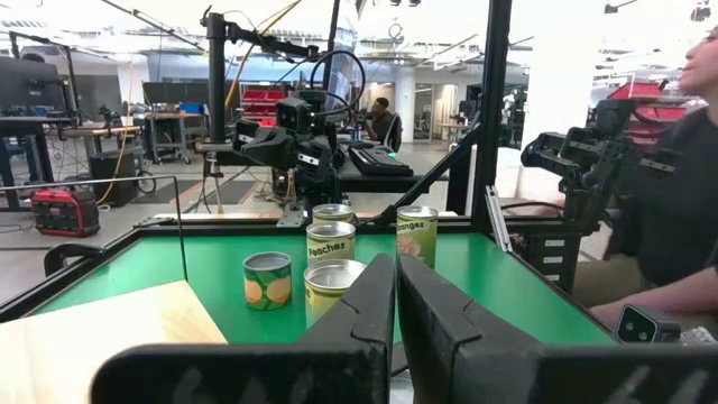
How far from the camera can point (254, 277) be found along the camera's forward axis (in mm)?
476

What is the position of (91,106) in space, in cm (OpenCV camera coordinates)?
(-312.2, -114.2, 414.7)

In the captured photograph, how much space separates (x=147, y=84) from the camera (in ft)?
14.267

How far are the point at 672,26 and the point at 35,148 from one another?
6.694 m

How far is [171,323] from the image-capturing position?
1.183 ft

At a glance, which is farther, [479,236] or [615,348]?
[479,236]

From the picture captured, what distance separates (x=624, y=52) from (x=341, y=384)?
5.343m

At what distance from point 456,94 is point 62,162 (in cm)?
430.7

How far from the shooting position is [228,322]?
468mm

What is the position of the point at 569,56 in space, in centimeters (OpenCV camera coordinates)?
(183.4, -131.4, 319.0)

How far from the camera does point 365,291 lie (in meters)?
0.079

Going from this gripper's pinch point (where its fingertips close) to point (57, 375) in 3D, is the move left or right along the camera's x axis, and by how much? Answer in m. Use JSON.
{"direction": "left", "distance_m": 0.257}

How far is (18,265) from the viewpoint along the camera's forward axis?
245.9cm

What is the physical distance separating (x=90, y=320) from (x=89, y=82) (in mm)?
4949

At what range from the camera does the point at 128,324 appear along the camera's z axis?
0.358 m

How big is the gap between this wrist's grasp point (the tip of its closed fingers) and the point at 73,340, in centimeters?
37.5

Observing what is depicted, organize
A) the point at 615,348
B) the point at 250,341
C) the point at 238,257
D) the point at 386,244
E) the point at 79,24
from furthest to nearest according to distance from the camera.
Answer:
the point at 79,24 > the point at 386,244 > the point at 238,257 > the point at 250,341 > the point at 615,348

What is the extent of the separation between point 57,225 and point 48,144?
1295 mm

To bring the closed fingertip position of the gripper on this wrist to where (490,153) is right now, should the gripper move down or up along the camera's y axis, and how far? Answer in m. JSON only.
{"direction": "up", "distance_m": 0.132}

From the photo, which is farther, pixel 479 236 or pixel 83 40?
pixel 83 40

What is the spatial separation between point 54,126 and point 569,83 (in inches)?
194.38

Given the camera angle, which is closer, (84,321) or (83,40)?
(84,321)

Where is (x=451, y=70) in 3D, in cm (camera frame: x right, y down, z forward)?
(108.0, -163.0, 438.0)

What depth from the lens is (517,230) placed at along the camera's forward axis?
0.852 metres

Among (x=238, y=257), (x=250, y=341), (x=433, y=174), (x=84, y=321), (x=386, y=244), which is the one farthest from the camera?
(x=433, y=174)

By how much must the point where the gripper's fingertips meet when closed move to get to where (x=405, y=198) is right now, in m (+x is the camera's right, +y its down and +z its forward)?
(0.092, -0.036, 0.746)

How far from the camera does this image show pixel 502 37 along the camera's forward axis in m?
0.737
